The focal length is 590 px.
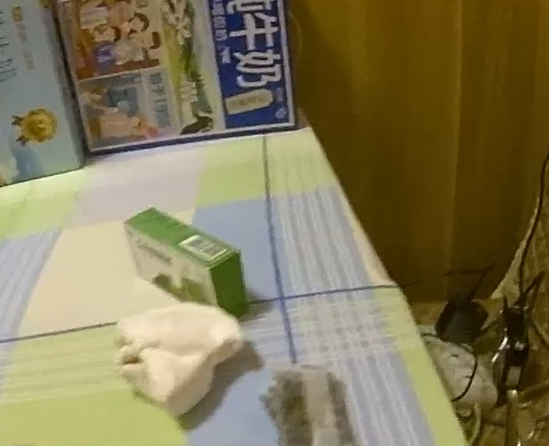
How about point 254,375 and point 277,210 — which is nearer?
point 254,375

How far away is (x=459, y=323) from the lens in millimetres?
821

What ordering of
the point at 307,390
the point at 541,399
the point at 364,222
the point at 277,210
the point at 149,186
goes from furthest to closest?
the point at 364,222 → the point at 541,399 → the point at 149,186 → the point at 277,210 → the point at 307,390

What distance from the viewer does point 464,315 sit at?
32.11 inches

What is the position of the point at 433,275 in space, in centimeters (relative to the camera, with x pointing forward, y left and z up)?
(106.2, -29.0, -9.0)

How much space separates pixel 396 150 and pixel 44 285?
0.604 metres

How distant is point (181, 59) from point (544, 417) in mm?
682

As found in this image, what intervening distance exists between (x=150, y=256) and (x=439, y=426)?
0.266 metres

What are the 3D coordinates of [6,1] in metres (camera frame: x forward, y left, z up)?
(0.630, 0.311, 0.277)

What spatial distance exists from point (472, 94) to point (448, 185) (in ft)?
0.531

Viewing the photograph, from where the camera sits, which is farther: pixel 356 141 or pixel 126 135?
pixel 356 141

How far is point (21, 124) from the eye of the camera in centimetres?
71.0

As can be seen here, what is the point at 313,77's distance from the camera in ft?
2.834

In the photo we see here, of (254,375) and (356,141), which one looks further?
(356,141)

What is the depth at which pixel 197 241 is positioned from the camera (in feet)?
1.487

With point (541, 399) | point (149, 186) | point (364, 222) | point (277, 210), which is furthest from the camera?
point (364, 222)

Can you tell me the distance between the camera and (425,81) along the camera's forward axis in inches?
35.17

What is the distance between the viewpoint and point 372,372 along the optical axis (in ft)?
1.286

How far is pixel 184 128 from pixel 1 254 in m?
0.298

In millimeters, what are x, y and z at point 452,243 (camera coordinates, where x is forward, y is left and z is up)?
(1041, -319, -30)

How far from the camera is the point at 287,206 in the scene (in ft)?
1.995

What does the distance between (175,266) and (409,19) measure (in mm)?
583

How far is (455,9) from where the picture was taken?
844mm
